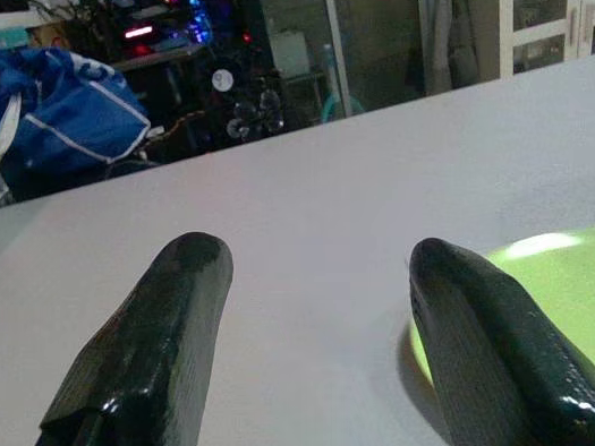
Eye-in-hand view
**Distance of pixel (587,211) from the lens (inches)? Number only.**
15.0

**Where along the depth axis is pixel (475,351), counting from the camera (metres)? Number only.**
0.072

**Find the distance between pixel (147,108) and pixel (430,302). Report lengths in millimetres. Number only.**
1022

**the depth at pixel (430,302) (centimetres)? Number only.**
9.3

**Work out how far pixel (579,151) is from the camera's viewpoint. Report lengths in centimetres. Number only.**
48.2

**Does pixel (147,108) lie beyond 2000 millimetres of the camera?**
nope

